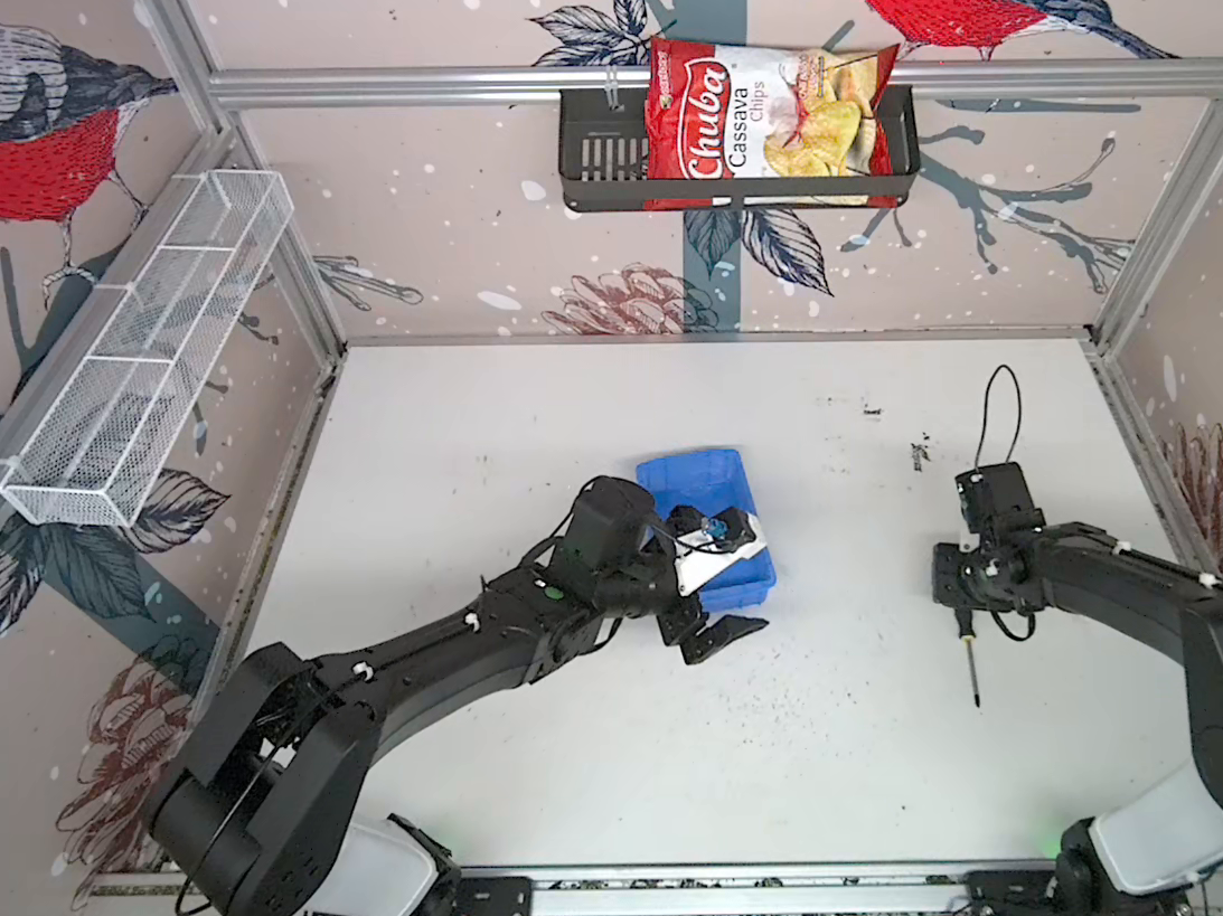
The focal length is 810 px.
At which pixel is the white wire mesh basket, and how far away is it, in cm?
(157, 332), 81.2 cm
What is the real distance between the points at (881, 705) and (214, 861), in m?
0.666
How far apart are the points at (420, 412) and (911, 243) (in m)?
0.744
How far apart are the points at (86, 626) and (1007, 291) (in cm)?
121.5
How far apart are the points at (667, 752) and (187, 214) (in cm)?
76.3
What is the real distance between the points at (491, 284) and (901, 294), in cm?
61.2
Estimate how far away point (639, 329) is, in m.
1.268
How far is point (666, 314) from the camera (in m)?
1.248
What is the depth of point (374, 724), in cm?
46.3
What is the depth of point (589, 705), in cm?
89.2
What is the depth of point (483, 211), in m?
1.099
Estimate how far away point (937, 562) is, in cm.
87.6
